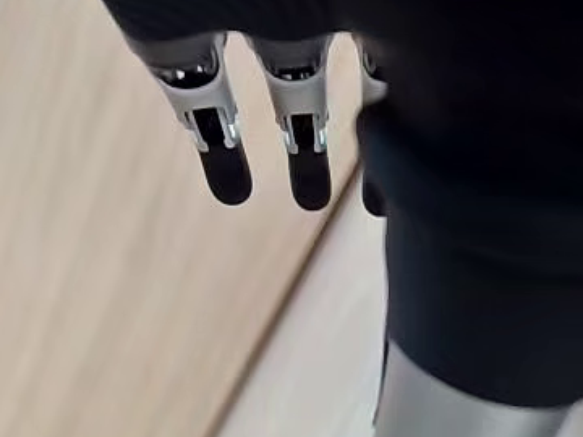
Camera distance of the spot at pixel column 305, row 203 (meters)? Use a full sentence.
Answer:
The estimated depth of the spot at pixel column 305, row 203 from the camera is 0.206 metres.
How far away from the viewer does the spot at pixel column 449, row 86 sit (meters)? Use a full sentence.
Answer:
The spot at pixel column 449, row 86 appears at a camera distance of 0.053 metres.
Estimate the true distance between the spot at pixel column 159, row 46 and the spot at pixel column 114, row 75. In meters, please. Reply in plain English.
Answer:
Straight-line distance, the spot at pixel column 159, row 46 to the spot at pixel column 114, row 75: 0.439 metres.
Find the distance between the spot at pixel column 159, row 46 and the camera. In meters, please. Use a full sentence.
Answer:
The spot at pixel column 159, row 46 lies at roughly 0.104 metres from the camera.
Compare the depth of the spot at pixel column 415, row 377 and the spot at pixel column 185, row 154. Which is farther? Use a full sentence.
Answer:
Between the spot at pixel column 415, row 377 and the spot at pixel column 185, row 154, the one lying at greater depth is the spot at pixel column 185, row 154.
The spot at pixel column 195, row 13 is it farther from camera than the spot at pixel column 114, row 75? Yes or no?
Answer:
No
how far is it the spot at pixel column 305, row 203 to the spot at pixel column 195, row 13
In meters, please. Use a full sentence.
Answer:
The segment joining the spot at pixel column 305, row 203 and the spot at pixel column 195, row 13 has a length of 0.127 metres.
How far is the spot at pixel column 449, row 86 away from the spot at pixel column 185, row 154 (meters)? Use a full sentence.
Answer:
In the real scene, the spot at pixel column 449, row 86 and the spot at pixel column 185, row 154 are separated by 0.452 metres, point to point.
